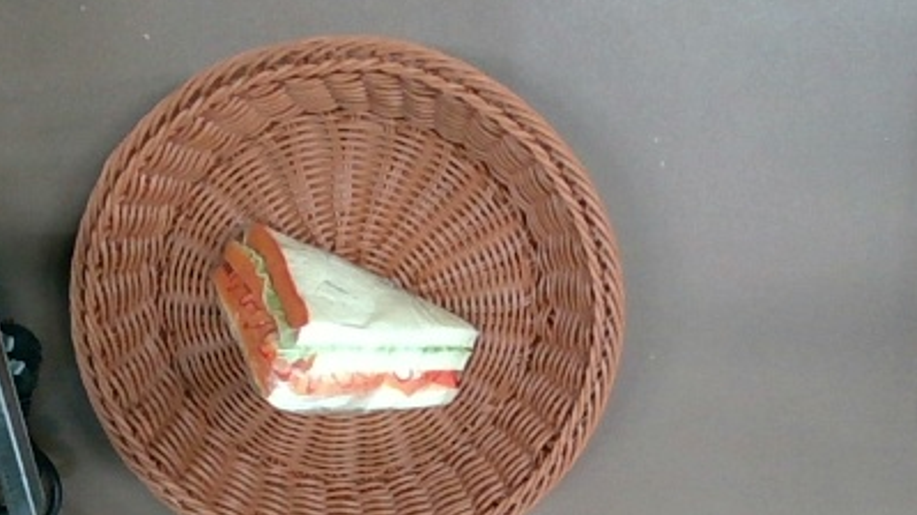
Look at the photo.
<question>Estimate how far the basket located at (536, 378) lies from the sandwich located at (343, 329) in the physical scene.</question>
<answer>156 mm</answer>
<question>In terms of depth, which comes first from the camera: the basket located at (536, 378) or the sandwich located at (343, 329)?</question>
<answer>the sandwich</answer>
